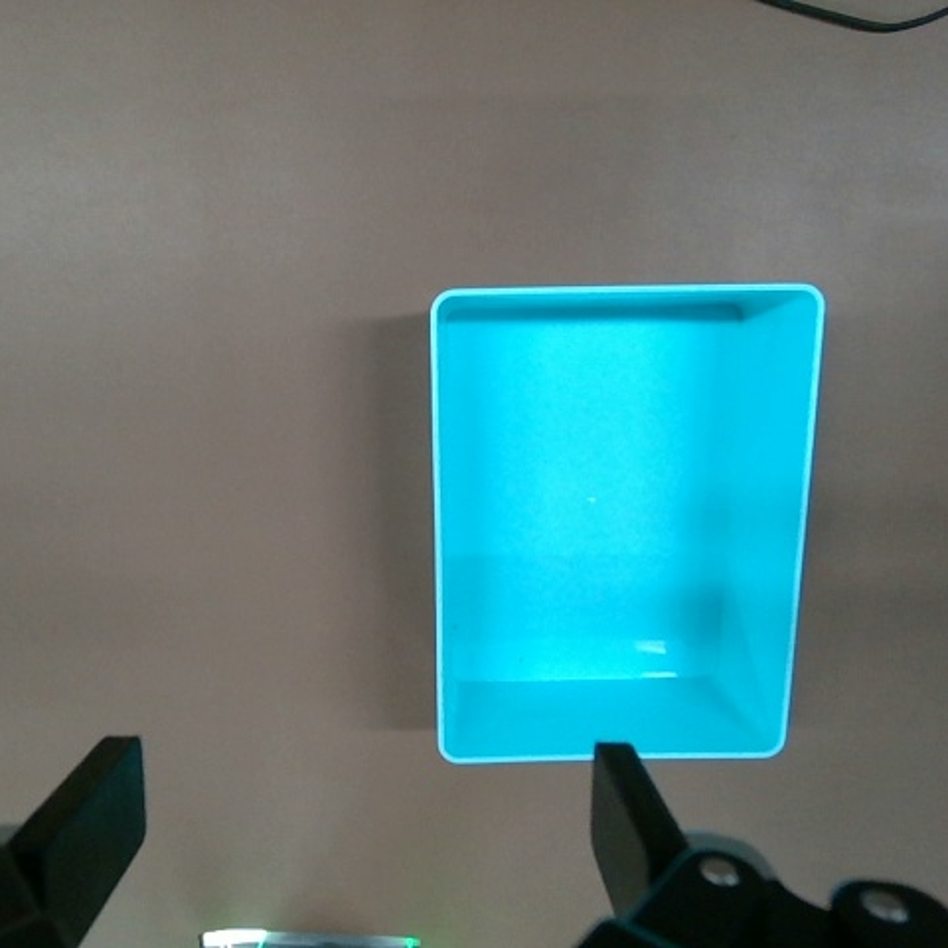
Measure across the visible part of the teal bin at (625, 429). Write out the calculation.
Actual size ≈ 26.0 cm
Edges: (437, 526), (805, 521)
Apparent size = √((805 - 437)² + (526 - 521)²) = 368 px
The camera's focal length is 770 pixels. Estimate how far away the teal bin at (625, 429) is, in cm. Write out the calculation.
Distance from the camera = focal length · actual size / apparent size = 770 · 26.0 / 368 = 54.4 cm
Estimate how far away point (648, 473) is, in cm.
58.8
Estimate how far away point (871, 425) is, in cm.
57.7
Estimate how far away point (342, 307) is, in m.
0.56
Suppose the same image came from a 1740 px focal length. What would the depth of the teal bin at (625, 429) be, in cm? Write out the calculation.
Distance from the camera = focal length · actual size / apparent size = 1740 · 26.0 / 368 = 122.9 cm
